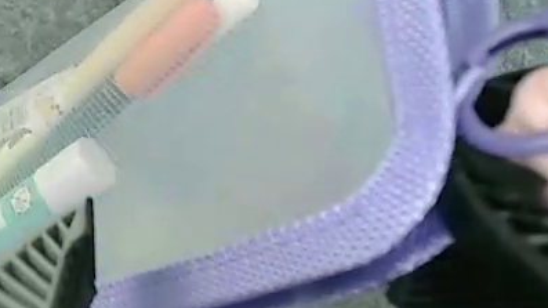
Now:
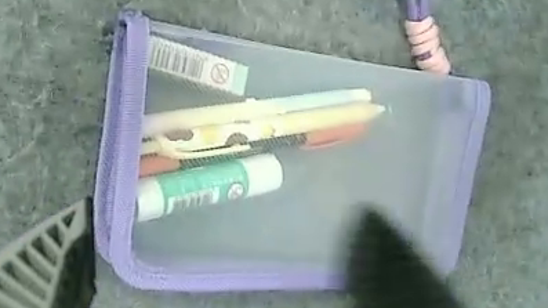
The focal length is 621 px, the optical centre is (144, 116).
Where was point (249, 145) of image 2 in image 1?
moved
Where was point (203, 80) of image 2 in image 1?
moved
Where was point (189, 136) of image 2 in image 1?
moved
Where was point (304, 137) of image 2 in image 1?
moved
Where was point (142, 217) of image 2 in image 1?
hidden
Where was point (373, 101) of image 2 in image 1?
moved
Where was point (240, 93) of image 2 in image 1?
moved
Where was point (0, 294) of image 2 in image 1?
on the gripper
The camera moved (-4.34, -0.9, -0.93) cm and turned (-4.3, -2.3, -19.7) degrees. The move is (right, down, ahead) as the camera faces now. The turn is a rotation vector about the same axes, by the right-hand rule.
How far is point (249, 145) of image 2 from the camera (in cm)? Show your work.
Match in image 1: it moved, so can't triangulate
Depth ≈ 31.6 cm
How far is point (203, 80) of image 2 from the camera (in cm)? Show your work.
Match in image 1: it moved, so can't triangulate
Depth ≈ 31.6 cm
